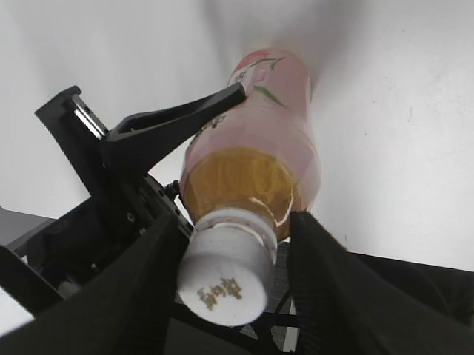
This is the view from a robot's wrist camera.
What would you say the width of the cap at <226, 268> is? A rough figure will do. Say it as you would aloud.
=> Three centimetres.
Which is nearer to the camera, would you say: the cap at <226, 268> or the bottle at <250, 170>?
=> The cap.
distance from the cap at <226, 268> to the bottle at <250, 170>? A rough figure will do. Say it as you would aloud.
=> Five centimetres.
